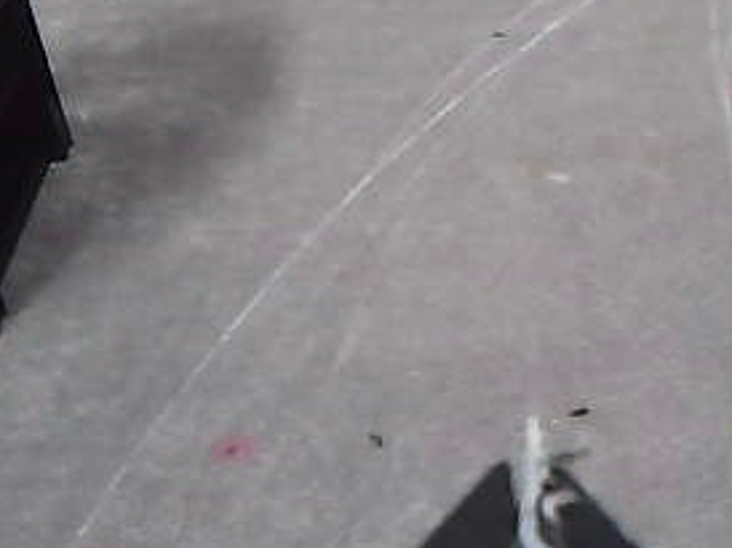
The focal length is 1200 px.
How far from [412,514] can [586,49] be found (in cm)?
25.9

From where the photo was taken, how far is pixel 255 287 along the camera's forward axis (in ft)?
1.225

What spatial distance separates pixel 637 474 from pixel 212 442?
0.357ft

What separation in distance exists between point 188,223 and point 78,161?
2.59 inches

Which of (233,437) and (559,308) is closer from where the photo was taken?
(233,437)

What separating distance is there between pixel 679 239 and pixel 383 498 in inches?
5.31

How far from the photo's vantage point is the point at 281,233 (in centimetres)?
39.6

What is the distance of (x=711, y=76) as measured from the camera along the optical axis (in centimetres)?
45.1

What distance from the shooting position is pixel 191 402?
0.332 meters

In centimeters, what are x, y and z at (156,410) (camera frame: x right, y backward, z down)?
(-5.5, -33.2, 3.6)

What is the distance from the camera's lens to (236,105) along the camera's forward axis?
476 mm

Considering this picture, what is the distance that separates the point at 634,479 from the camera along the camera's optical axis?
0.937 feet

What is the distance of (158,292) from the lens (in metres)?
0.377

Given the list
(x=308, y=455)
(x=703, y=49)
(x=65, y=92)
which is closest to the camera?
(x=308, y=455)

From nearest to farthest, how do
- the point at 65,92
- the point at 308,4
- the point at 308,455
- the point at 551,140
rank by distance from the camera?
the point at 308,455
the point at 551,140
the point at 65,92
the point at 308,4

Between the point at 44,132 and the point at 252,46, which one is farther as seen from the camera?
the point at 252,46

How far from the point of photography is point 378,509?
0.291 meters

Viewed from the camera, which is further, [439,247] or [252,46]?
[252,46]

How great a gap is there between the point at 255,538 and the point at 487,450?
0.197 ft

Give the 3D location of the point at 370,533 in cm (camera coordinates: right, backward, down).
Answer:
(0.1, -28.4, 6.1)

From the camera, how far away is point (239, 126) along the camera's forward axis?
463mm

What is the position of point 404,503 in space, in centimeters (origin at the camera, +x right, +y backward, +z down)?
(0.9, -29.0, 5.5)

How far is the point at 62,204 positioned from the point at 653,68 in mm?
225
